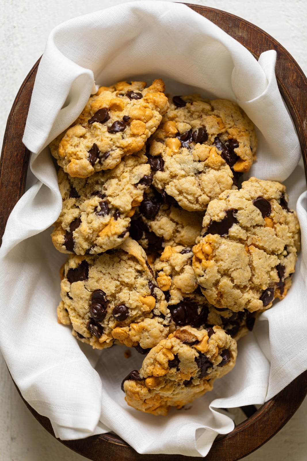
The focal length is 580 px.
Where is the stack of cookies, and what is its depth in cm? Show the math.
Location: (167, 235)
Endpoints: (154, 81), (188, 401)
Span in the image = √((188 - 154)² + (401 - 81)²) = 322 px
Physical span ≈ 17.8 cm
Distance = focal length · physical span / span in the image = 580 · 17.8 / 322 = 32.1 cm
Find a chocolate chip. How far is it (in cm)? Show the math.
Location: (188, 313)
Endpoints: (169, 310), (207, 317)
Span in the image = √((207 - 169)² + (317 - 310)²) = 39 px
Physical span ≈ 2.2 cm
Distance = focal length · physical span / span in the image = 580 · 2.2 / 39 = 32.7 cm
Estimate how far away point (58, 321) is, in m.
0.347
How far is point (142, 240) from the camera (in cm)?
33.0
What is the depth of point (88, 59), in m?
0.321
